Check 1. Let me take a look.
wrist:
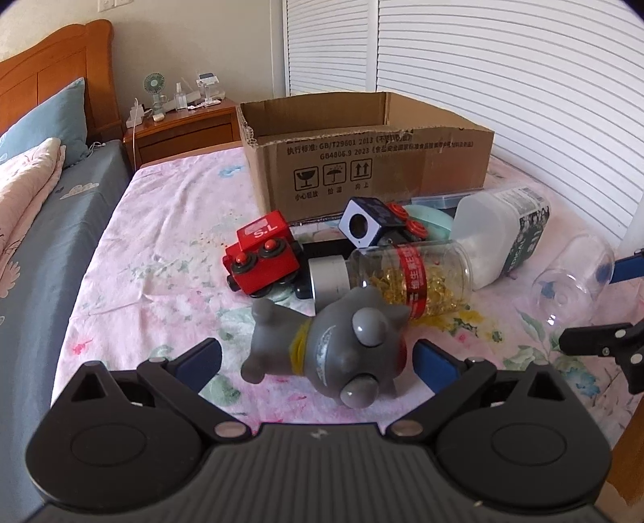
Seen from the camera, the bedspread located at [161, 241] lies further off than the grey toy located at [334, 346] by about 13 cm.
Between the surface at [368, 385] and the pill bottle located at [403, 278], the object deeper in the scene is the pill bottle located at [403, 278].
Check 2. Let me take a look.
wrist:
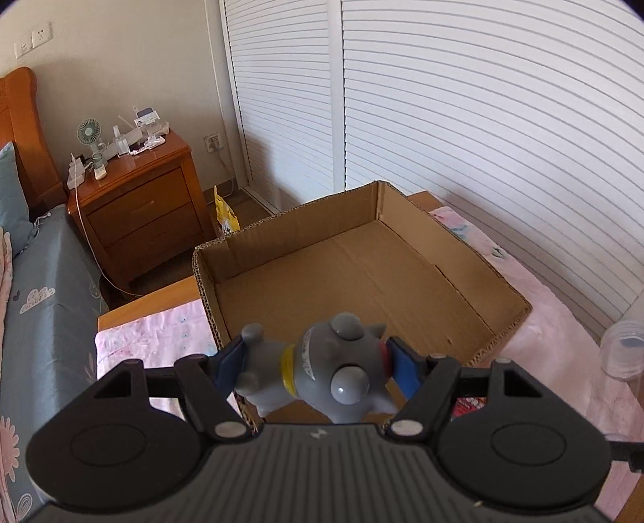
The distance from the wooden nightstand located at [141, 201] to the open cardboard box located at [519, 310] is 106 cm.
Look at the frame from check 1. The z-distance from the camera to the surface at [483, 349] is 16 cm.
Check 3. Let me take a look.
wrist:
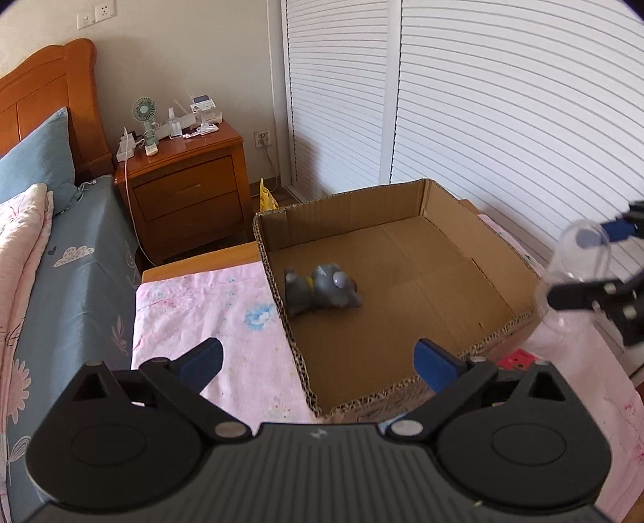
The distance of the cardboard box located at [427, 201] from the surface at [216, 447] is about 43 cm.
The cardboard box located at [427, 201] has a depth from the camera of 41 cm.
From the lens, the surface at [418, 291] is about 32 cm away.
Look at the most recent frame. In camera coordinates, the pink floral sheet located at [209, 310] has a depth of 33 cm.
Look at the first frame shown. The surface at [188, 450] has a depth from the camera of 5 cm.
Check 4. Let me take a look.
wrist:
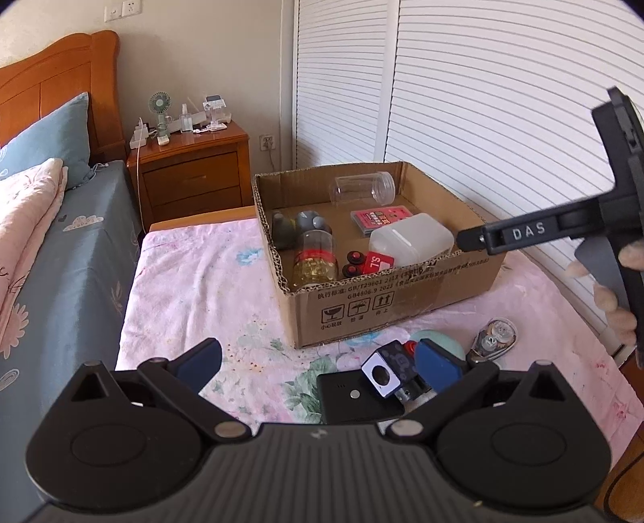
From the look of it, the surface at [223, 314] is 31 cm from the camera.
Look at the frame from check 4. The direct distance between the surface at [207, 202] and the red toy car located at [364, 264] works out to 100 cm.
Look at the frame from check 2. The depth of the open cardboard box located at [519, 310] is 23 cm.
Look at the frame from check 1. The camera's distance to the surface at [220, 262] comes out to 23 cm.
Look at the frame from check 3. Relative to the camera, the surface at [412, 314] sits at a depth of 30 cm.
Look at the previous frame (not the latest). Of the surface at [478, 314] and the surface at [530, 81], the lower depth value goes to the surface at [478, 314].
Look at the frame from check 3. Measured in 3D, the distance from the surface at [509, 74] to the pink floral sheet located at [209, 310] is 61 cm.
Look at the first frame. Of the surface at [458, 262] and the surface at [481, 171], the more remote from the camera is the surface at [481, 171].
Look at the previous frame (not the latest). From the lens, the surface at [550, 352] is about 26 cm away.
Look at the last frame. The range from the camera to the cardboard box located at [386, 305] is 27 cm.
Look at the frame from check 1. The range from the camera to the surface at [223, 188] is 32 cm.
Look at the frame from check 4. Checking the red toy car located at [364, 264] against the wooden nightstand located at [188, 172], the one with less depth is the red toy car.
